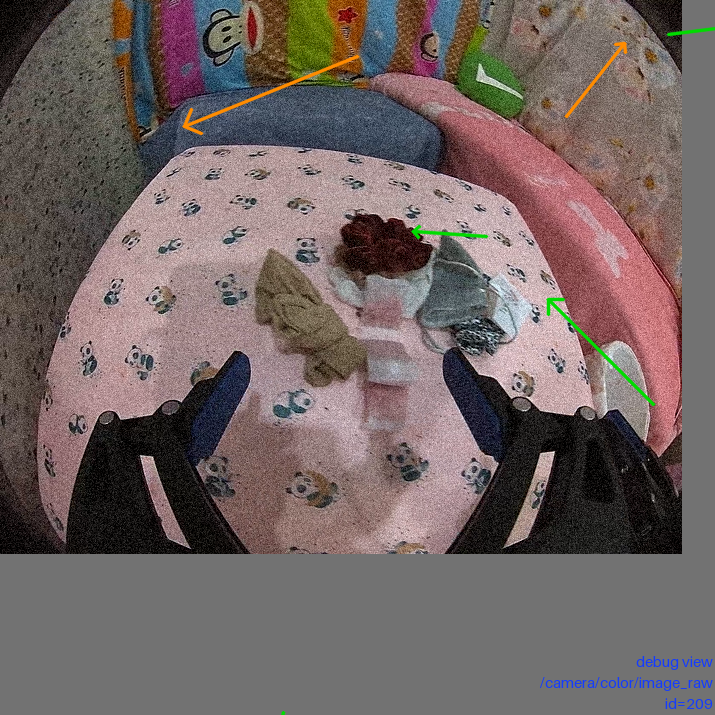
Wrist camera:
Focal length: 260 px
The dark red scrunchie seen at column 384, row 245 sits 220 mm from the camera.
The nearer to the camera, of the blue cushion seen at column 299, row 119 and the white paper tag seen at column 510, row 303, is the white paper tag.
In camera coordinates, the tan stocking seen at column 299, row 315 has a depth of 179 mm.
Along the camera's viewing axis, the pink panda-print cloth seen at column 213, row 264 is 243 mm out.
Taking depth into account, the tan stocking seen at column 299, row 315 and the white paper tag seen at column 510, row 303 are 218 mm apart.
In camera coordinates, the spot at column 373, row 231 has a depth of 244 mm.
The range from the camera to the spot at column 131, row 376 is 160 mm.
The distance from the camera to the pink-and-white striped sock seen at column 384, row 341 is 221 mm.
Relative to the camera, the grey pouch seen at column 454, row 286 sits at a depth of 228 mm.
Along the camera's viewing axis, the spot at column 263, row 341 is 208 mm out.
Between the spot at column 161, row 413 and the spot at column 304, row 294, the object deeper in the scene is the spot at column 304, row 294.
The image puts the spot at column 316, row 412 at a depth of 181 mm.
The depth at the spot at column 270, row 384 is 188 mm.
